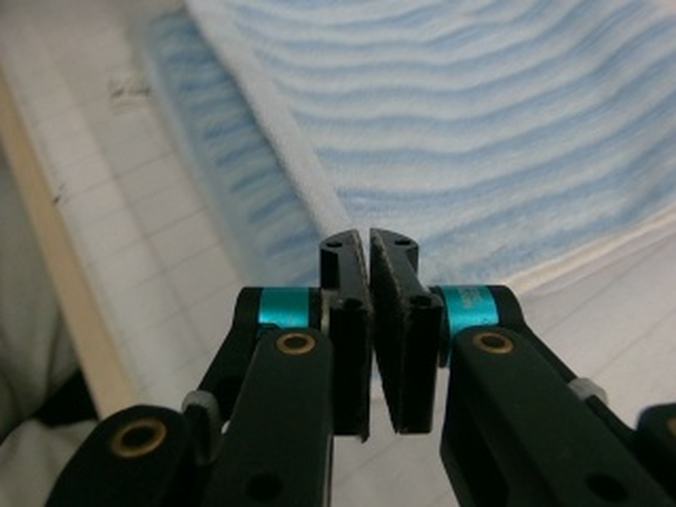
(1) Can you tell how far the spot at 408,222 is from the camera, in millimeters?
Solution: About 185 mm
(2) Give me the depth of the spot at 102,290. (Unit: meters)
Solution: About 0.170 m
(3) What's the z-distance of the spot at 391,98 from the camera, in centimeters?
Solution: About 22.7 cm
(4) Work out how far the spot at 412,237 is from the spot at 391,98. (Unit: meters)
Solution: About 0.084 m
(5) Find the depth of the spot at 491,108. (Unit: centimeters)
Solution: About 22.3 cm
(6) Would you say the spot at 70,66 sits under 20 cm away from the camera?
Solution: No
